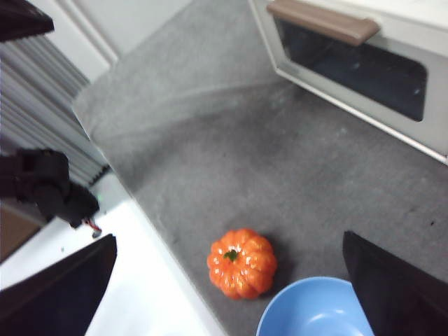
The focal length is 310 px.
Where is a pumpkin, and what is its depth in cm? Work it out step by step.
Location: (241, 262)
Endpoints: (206, 263), (277, 263)
Size in the image = 277 - 206 = 71 px
True size ~ 8.4 cm
Distance from the camera = focal length * true size / size in the image = 310 * 8.4 / 71 = 36.7 cm
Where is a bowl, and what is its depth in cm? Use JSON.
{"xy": [315, 308], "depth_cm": 33.8}
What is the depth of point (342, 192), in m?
0.41
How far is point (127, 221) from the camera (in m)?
0.52
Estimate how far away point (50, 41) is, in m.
1.31
